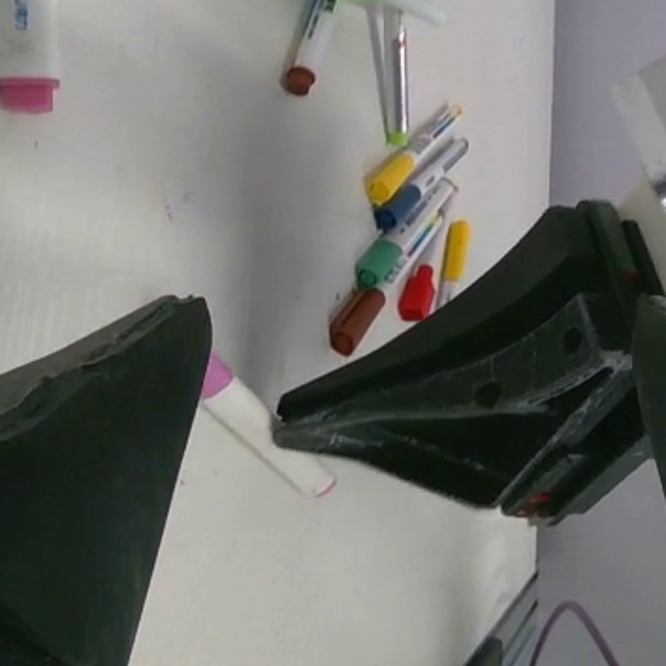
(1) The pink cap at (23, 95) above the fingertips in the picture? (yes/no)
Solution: yes
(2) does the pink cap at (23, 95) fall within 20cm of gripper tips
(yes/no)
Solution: yes
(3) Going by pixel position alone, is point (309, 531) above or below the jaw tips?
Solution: below
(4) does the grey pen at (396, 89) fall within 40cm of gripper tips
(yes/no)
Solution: yes
